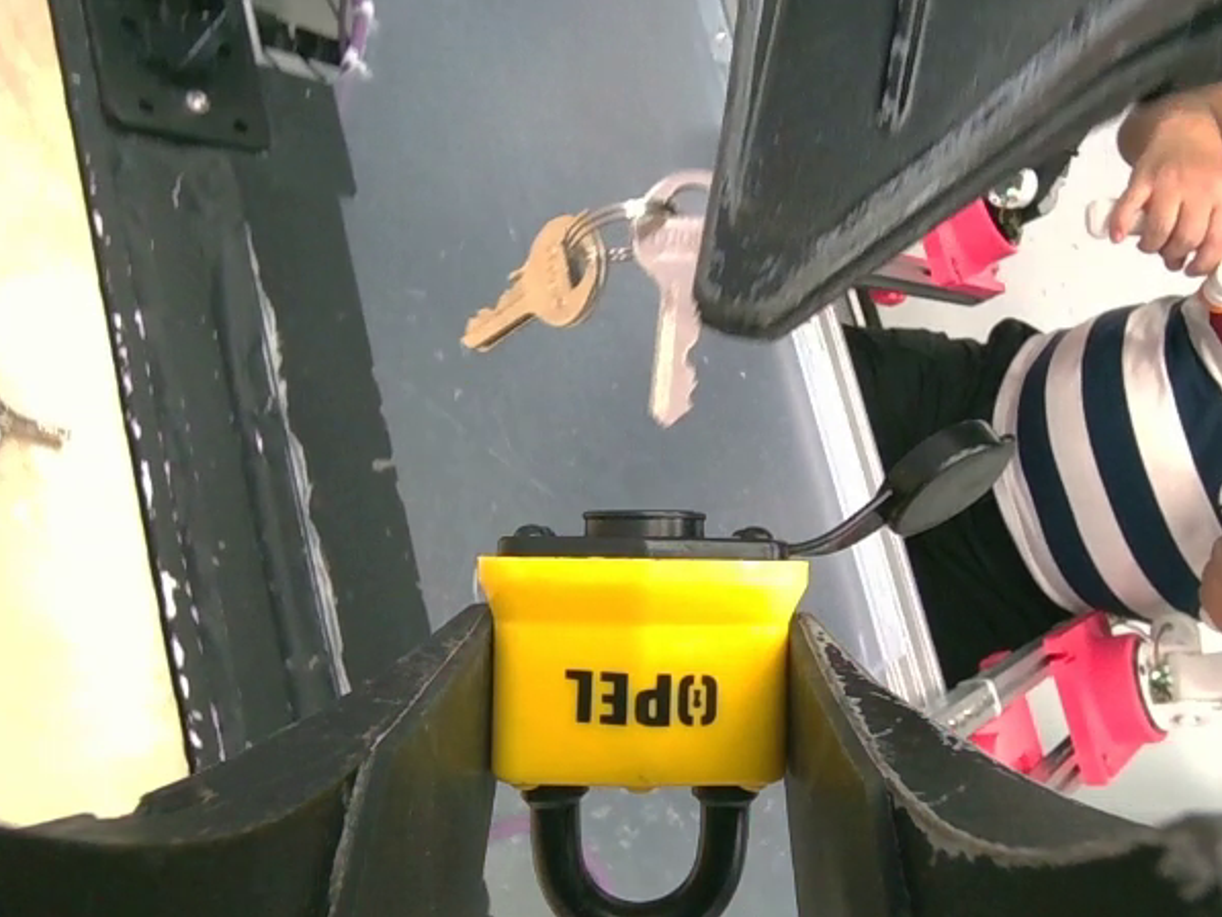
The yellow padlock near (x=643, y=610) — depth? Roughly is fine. Roughly 12cm.
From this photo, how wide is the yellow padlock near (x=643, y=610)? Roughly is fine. Roughly 4cm.
